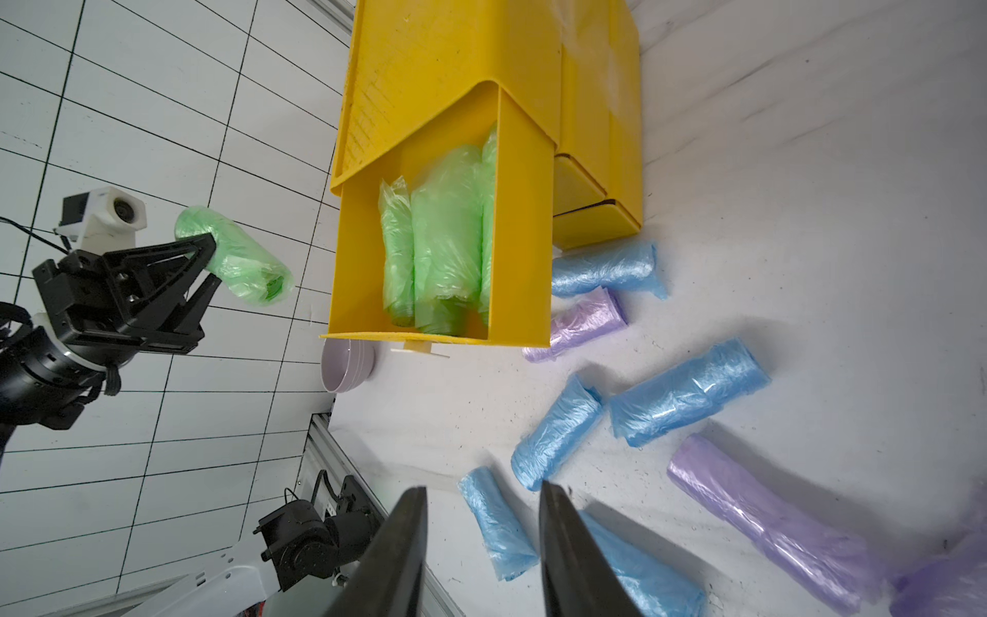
### what sideways move puts the gripper in line with the light blue crinkly plastic roll at column 543, row 451 (millimetres)? Return JSON. Positive means right.
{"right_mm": 56}

### Find: distance between gripper tips and the lilac roll at column 824, row 556. [millimetres] Return JSON.
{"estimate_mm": 228}

### How much more must the gripper move forward for its fingers to be level with the light blue crinkly plastic roll at column 543, row 451 (millimetres)? Return JSON.
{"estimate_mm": 174}

